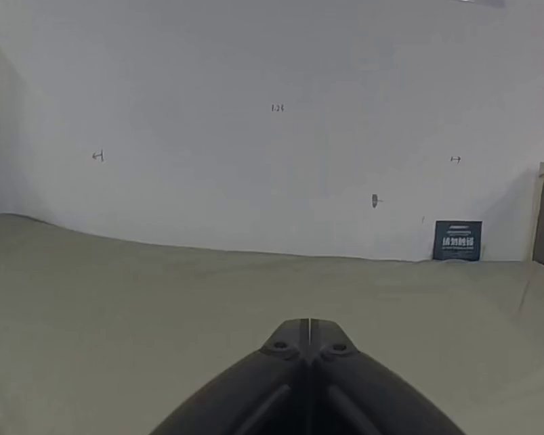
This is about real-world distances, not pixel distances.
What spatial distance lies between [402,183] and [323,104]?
365mm

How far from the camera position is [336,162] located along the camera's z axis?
120.7cm

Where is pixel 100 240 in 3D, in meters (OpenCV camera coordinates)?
(-0.563, 0.089, 1.201)

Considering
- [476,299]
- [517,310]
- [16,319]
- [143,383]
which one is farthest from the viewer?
[476,299]

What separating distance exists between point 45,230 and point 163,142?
0.526 meters

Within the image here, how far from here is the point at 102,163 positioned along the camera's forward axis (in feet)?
4.232

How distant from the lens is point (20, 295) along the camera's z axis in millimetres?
742

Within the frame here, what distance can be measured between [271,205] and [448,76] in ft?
2.395

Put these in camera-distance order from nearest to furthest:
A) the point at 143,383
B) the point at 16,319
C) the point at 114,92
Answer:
the point at 143,383 → the point at 16,319 → the point at 114,92

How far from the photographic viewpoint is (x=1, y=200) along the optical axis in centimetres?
137.6

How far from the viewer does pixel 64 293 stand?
0.793 meters

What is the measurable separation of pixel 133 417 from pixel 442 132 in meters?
1.148

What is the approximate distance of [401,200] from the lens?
1213 mm

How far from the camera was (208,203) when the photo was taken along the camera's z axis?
1.276 m

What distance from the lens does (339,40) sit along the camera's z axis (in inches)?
44.16

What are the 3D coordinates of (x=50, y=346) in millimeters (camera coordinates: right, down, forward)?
(-391, 238, 597)

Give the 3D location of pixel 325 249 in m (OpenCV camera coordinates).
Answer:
(0.176, 0.110, 1.271)

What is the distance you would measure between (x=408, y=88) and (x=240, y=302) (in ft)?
2.736

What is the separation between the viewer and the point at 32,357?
55.5 cm

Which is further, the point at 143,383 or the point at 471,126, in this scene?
the point at 471,126

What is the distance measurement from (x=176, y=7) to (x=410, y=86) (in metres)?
0.833

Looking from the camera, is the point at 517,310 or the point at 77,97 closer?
the point at 517,310

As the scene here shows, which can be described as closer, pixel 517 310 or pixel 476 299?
pixel 517 310
